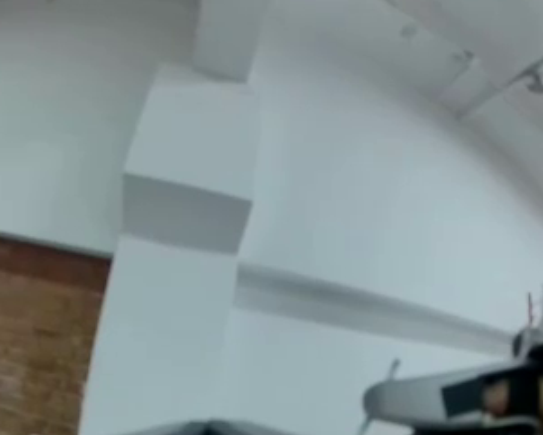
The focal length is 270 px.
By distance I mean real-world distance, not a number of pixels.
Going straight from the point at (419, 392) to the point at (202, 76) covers 44 inches.
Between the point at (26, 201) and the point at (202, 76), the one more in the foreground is the point at (26, 201).
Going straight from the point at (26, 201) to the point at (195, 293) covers 29 inches.
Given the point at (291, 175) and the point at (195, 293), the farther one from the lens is the point at (291, 175).
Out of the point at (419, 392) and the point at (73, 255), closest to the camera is the point at (419, 392).
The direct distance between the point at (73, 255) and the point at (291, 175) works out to 37 inches.
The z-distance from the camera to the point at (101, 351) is 25 inches.
